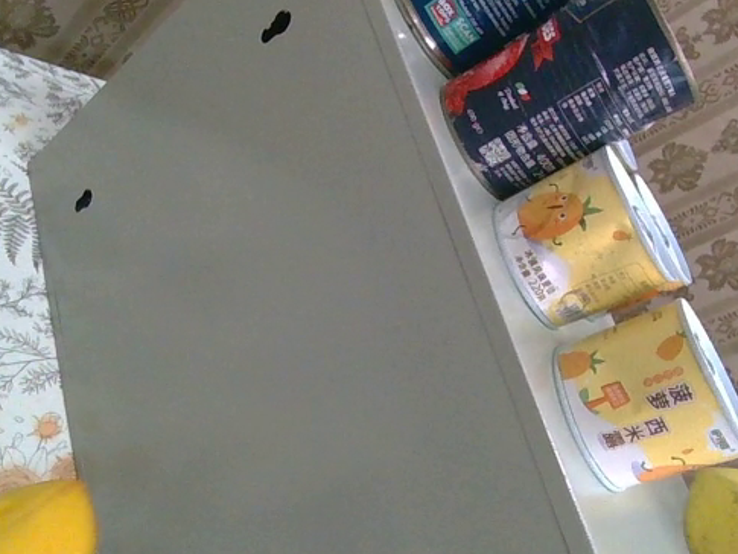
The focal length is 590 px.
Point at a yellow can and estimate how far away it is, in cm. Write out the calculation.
Position in the image: (652, 404)
Opposite edges: (620, 325), (678, 472)
Size in pixels = sqrt((678 - 620)**2 + (472 - 325)**2) = 158 px
Physical size ~ 7.0 cm
Depth = focal length * physical size / size in pixels = 590 * 7.0 / 158 = 26.1 cm
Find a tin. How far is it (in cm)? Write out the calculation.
Position in the image: (577, 84)
Opposite edges: (534, 32), (596, 149)
Size in pixels = sqrt((596 - 534)**2 + (149 - 32)**2) = 132 px
Physical size ~ 6.4 cm
Depth = focal length * physical size / size in pixels = 590 * 6.4 / 132 = 28.6 cm
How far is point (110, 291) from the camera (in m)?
0.42
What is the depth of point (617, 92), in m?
0.27
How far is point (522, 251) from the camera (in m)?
0.28
